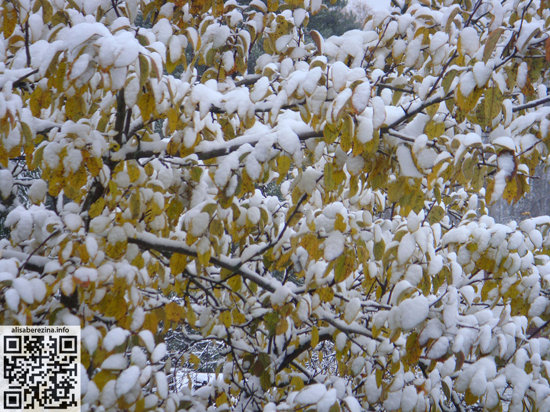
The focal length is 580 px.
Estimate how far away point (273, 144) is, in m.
1.21
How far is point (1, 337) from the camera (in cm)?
119.1
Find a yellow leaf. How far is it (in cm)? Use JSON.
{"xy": [143, 70], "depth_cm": 109.5}
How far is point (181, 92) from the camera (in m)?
1.25
